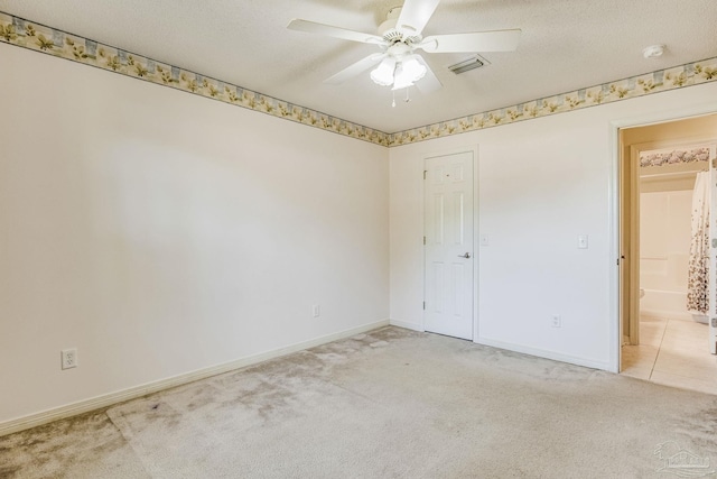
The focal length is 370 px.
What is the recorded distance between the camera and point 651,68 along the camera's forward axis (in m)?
2.79

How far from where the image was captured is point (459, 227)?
4.06 meters

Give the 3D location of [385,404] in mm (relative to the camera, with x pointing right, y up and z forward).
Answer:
(187, -1123, 2490)

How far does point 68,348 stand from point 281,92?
250cm

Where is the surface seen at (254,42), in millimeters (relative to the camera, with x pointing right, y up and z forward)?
(-672, 1278, 2367)

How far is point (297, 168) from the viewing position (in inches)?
143

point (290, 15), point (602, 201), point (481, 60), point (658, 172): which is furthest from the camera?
point (658, 172)

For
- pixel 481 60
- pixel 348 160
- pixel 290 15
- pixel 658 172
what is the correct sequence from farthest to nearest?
pixel 658 172
pixel 348 160
pixel 481 60
pixel 290 15

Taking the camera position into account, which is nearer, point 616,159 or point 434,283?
point 616,159

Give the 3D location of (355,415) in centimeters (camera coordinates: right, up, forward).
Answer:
(-2, -112, 234)

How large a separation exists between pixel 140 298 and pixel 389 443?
1953mm

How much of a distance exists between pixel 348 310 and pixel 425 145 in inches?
83.9

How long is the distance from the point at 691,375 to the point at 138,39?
15.9 feet

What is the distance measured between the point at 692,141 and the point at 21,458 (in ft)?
19.3

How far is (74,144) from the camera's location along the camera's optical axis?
91.8 inches

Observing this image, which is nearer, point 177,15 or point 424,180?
point 177,15

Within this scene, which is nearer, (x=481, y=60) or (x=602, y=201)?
(x=481, y=60)

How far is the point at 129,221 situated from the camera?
2.55 meters

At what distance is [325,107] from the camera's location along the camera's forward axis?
12.0ft

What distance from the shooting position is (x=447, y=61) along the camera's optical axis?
2.62m

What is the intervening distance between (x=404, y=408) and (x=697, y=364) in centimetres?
283

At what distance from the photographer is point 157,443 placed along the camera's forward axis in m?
2.01

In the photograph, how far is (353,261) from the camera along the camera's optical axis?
422 cm
